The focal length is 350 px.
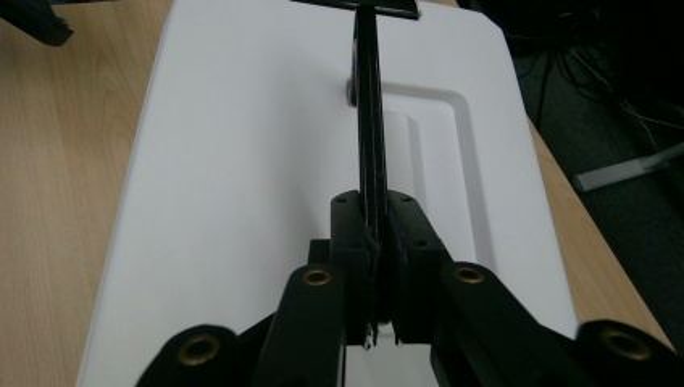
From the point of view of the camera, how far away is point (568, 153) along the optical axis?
1343 mm

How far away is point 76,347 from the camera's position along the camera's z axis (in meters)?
0.26

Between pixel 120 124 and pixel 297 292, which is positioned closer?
pixel 297 292

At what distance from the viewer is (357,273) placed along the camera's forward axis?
0.08 m

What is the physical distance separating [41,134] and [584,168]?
1575mm

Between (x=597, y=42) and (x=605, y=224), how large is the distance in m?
0.87

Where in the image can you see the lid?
(242, 200)

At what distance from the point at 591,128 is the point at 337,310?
1.72m

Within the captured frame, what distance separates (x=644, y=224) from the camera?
129.7 centimetres

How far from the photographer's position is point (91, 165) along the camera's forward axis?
0.32m

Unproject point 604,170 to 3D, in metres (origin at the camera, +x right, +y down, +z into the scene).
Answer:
(0.992, -0.087, 1.314)

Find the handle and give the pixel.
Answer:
[367,121]

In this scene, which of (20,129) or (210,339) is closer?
(210,339)

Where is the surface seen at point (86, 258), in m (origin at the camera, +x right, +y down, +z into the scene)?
(-0.210, 0.054, 0.287)

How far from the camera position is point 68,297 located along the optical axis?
10.80 inches

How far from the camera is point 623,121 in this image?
1.48 meters

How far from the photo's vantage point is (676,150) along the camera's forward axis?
50.46 inches

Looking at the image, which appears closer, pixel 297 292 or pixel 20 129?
pixel 297 292

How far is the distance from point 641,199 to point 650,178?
12.6cm
